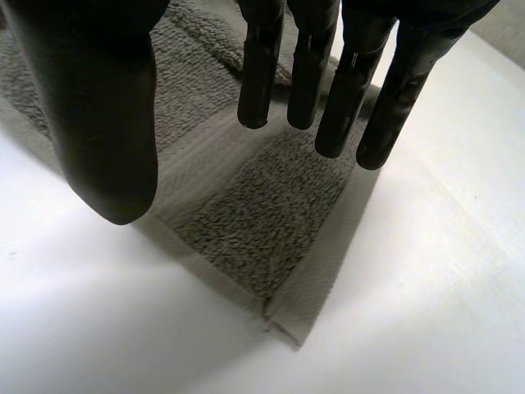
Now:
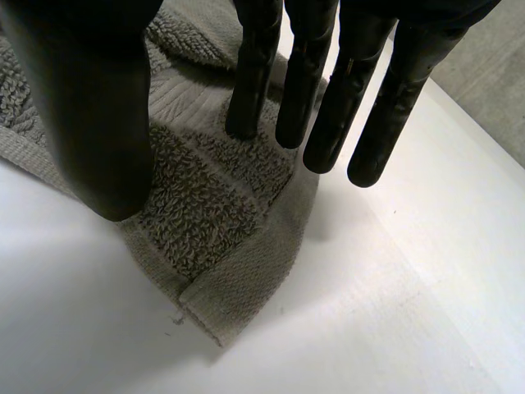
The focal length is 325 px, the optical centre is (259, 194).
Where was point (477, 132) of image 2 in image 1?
out of view
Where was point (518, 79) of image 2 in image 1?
out of view
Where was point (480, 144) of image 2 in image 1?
out of view
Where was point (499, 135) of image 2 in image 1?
out of view
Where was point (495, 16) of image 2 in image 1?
out of view
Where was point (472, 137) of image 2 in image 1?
out of view
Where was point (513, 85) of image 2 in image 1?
out of view
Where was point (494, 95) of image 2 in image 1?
out of view
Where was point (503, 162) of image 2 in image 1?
out of view
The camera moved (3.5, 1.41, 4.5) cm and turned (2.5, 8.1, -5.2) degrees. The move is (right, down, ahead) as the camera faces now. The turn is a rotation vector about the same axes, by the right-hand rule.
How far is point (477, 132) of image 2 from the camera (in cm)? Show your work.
Match in image 1: out of view, so can't triangulate
Depth by eye: about 54.9 cm
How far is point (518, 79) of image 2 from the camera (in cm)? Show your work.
Match in image 1: out of view, so can't triangulate
Depth by eye: about 57.0 cm
